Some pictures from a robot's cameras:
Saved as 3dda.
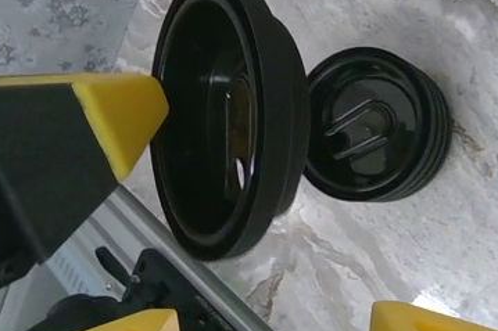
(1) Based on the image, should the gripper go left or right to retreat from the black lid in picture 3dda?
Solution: Left.
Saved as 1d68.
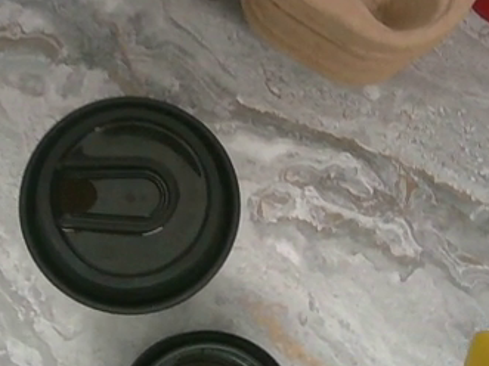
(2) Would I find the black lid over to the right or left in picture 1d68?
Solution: Left.
